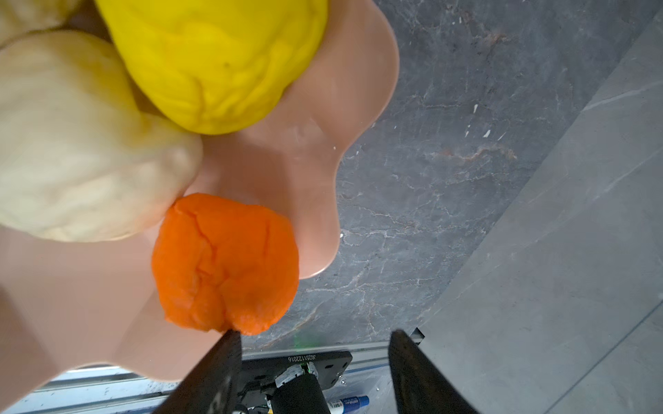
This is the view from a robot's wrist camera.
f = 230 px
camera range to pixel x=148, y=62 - 66 millimeters.
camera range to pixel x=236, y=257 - 94 millimeters.
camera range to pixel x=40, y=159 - 66 millimeters.
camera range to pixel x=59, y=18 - 72 millimeters.
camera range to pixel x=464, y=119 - 242 millimeters.
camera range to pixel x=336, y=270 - 260 millimeters.
